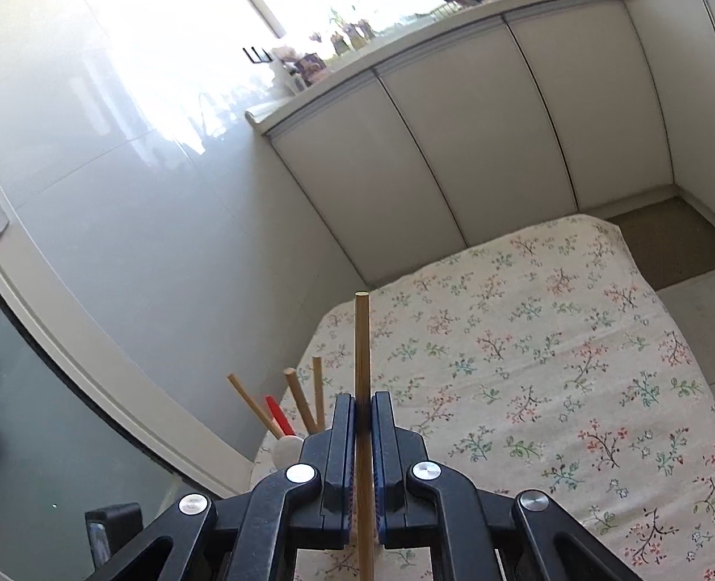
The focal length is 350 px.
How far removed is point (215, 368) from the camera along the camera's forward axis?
63.6 cm

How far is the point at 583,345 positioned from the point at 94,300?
28.21 inches

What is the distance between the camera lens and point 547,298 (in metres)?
0.455

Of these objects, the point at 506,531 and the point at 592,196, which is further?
the point at 592,196

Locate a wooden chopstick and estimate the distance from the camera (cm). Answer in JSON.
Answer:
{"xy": [363, 358], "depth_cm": 13.2}

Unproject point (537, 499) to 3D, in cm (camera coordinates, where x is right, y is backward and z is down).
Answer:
(4.0, -5.9, 4.5)

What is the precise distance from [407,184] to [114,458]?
1.000 metres

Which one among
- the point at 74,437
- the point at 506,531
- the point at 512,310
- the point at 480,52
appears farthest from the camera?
the point at 480,52

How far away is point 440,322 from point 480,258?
15.3cm

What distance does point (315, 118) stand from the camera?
961mm

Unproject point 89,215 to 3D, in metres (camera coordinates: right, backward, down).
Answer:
(-0.473, -0.472, -0.142)

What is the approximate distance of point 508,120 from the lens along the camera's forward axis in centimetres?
83.6

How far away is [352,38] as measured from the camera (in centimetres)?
124.3

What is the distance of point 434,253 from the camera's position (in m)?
1.161

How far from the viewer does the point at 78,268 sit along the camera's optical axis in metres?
0.435

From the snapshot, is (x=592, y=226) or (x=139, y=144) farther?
(x=139, y=144)

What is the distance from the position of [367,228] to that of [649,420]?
3.316 feet

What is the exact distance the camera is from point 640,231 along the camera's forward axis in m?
0.829
